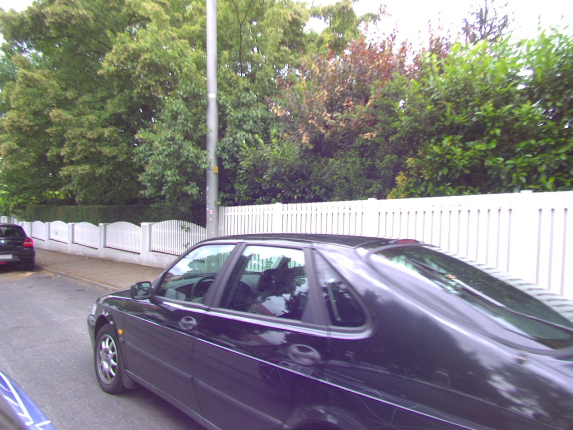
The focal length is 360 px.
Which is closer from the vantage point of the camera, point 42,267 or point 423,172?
point 423,172

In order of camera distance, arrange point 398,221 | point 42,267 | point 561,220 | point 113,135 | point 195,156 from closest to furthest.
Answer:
point 561,220, point 398,221, point 195,156, point 113,135, point 42,267

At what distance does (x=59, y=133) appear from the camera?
36.6 feet

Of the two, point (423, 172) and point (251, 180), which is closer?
point (423, 172)

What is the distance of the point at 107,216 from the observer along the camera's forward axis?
561 inches

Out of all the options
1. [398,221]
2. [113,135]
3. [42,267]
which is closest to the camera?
[398,221]

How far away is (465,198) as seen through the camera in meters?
4.76

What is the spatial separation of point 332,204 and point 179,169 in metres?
3.76

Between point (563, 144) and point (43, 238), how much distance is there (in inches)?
869

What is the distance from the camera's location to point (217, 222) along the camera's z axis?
818cm

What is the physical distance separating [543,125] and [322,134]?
3.25 m

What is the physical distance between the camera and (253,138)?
26.2ft

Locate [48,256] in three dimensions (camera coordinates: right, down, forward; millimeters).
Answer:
(-10033, 1678, 15392)

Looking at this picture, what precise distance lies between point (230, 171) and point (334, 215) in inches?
126

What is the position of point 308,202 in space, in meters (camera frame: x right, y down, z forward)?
(0.42, -0.23, 6.60)

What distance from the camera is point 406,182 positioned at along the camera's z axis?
564 centimetres

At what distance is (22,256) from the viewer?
11.2m

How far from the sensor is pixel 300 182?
704 centimetres

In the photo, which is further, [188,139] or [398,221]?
[188,139]

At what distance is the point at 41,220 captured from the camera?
68.2 feet

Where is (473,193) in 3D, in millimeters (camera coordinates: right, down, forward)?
(2509, -282, 4697)

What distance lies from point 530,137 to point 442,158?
43.4 inches

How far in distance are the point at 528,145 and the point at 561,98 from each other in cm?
61
